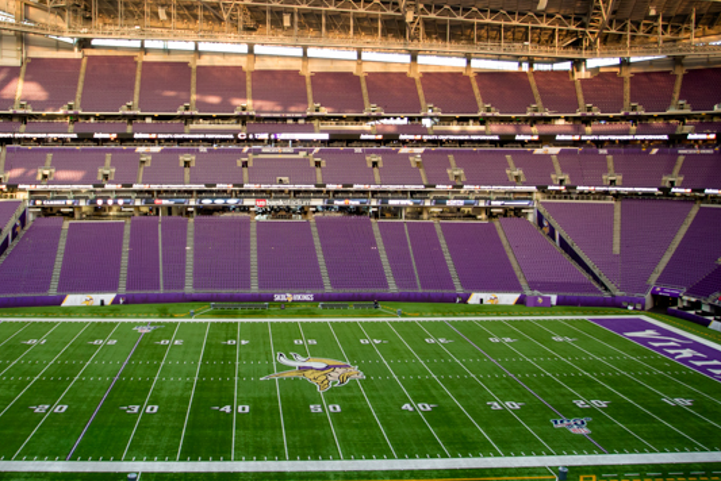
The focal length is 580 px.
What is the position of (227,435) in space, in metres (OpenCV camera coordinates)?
(-3.77, 5.44, 15.92)

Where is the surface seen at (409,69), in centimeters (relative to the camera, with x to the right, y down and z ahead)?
(352, -1332, 4513)

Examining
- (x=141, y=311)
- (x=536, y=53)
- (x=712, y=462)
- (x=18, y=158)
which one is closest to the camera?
(x=712, y=462)

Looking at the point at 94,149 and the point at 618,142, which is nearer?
the point at 94,149

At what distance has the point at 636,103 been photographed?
4354cm

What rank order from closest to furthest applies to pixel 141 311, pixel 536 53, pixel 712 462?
pixel 712 462 < pixel 141 311 < pixel 536 53

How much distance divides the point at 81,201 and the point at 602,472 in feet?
106

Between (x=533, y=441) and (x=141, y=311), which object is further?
(x=141, y=311)

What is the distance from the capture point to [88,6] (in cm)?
3824

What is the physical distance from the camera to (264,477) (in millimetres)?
14129

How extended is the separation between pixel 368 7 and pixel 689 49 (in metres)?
20.8

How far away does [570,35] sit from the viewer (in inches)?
1692

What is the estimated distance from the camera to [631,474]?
15637mm

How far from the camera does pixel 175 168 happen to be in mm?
37133

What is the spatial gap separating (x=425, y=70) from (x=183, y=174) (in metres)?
20.7

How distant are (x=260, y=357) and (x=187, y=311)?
830 cm

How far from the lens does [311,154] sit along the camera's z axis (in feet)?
133

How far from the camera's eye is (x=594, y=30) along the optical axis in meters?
39.4

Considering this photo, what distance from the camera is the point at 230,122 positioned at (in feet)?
135

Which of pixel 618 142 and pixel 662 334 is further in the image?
pixel 618 142

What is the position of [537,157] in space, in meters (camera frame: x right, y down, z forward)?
(12.19, -6.00, 43.06)

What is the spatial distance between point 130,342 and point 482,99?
31.5 meters

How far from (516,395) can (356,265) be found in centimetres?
1551
